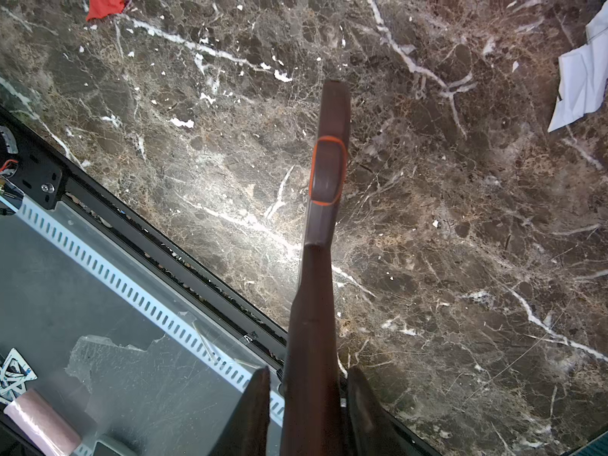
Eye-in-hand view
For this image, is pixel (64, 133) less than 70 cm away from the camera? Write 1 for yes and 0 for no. 1
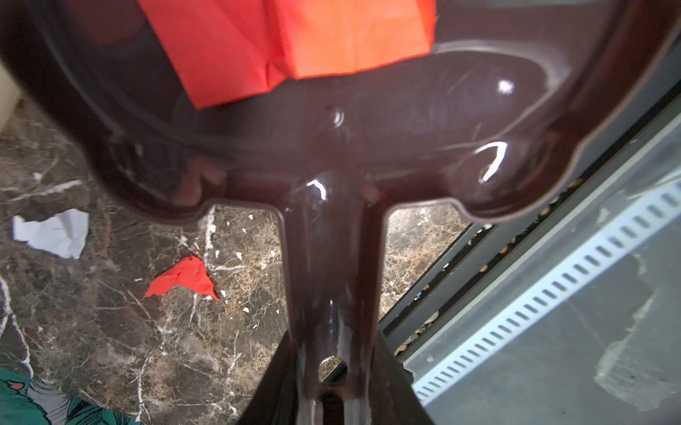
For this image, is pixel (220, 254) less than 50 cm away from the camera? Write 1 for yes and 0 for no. 1
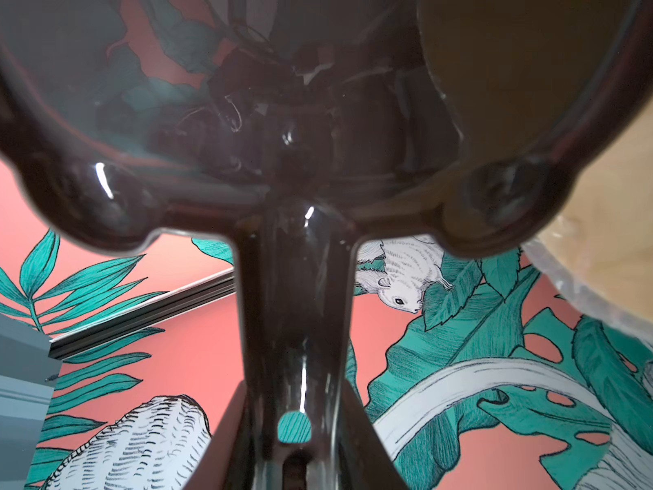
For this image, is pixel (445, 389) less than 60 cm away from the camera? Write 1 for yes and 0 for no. 1
